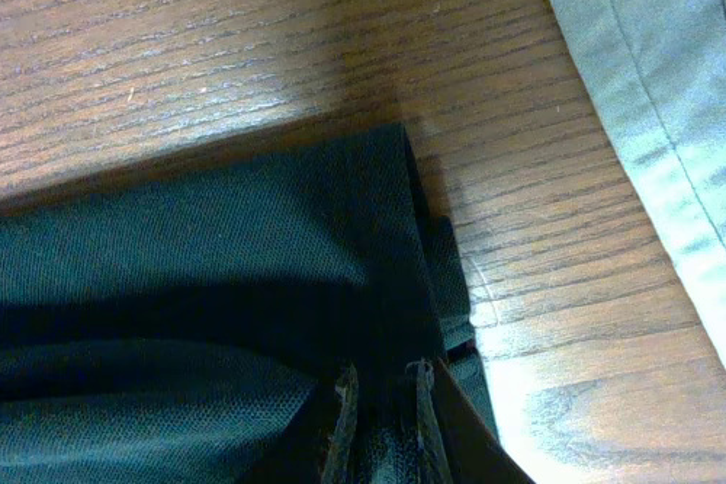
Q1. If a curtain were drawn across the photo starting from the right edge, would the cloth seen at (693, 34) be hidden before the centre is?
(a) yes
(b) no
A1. (a)

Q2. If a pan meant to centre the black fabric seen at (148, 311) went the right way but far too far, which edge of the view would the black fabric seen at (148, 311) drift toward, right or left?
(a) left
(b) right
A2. (b)

